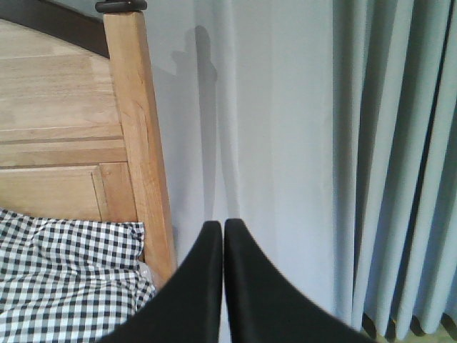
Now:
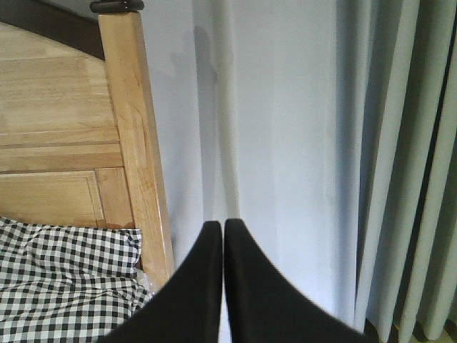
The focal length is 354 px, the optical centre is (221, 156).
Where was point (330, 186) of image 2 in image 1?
[327, 180]
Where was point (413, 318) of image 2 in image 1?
[409, 312]
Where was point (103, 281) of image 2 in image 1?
[107, 272]
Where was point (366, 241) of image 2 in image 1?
[363, 235]
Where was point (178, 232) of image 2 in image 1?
[179, 226]
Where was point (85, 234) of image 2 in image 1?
[89, 227]
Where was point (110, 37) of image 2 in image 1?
[114, 36]
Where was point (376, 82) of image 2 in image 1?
[373, 80]
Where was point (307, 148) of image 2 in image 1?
[305, 144]
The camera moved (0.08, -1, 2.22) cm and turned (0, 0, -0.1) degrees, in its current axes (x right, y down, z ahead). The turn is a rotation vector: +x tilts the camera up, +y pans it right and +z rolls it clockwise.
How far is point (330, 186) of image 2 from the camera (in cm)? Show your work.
Match in image 1: (327, 180)
Lens distortion: small
Corrected for the turn = (327, 180) rotated by (0, 0, 0.1) degrees = (327, 180)
Shift in y = 180 − 186 = -6 px, too small to triangulate
Estimated depth ≈ 81.2 cm
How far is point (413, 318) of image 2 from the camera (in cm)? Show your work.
Match in image 1: (409, 312)
Lens distortion: small
Corrected for the turn = (409, 312) rotated by (0, 0, 0.1) degrees = (409, 312)
Shift in y = 312 − 318 = -6 px, too small to triangulate
Estimated depth ≈ 105.2 cm
